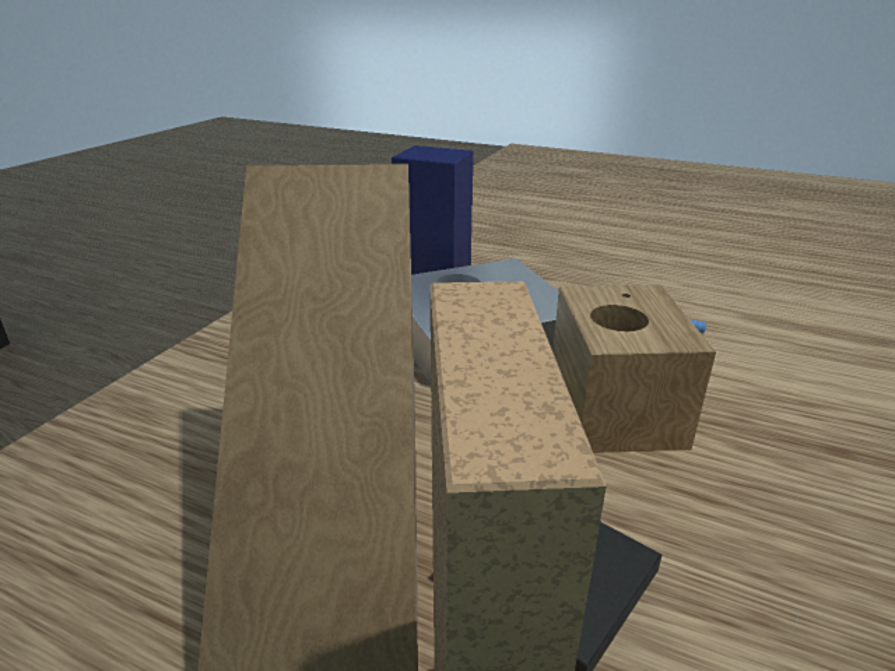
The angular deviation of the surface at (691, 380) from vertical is 0 deg.
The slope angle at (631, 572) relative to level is 0 deg.
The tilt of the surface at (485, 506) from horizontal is 90 deg.
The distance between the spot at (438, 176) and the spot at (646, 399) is 214 mm.
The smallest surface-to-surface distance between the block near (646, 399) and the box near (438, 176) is 118 mm.
